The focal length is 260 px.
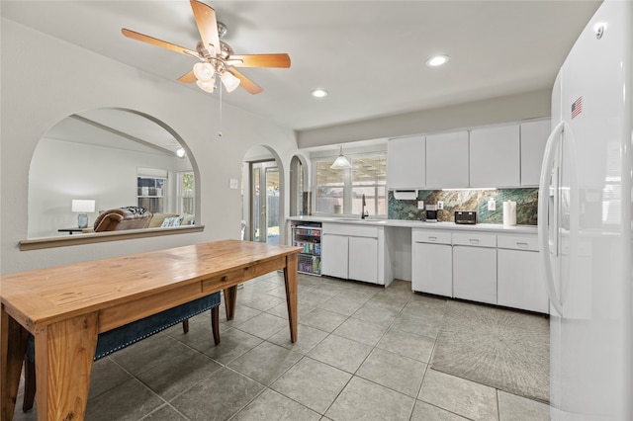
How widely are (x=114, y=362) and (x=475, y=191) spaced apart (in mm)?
4206

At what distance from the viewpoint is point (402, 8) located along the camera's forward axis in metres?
1.70

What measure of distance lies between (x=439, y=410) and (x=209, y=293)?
1.52 meters

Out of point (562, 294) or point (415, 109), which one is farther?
point (415, 109)

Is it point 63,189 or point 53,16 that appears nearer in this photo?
point 53,16

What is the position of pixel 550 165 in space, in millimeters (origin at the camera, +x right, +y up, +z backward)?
(970, 187, -1080)

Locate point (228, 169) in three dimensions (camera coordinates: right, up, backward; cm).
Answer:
(-114, 53, -338)

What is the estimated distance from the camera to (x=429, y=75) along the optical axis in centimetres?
260

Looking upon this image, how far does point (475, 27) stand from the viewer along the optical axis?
1.88m

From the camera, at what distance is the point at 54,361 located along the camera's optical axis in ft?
3.08

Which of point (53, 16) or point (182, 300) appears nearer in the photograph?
point (182, 300)

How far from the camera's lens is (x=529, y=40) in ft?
6.63

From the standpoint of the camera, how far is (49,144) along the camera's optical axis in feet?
16.9

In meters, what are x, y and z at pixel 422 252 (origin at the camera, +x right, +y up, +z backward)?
(1.37, -0.54, -3.36)

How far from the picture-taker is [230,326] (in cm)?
251

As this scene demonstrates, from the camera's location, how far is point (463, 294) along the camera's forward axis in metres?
3.12

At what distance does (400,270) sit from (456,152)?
6.23ft

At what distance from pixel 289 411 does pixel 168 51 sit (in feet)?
9.35

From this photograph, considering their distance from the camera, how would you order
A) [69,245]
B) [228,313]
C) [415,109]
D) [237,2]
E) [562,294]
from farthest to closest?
1. [415,109]
2. [228,313]
3. [69,245]
4. [237,2]
5. [562,294]

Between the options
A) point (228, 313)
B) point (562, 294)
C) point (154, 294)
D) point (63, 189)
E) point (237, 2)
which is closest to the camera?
point (562, 294)

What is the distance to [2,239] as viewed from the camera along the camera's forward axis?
1.82 metres

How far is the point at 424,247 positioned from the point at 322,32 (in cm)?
265

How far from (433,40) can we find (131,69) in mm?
2705
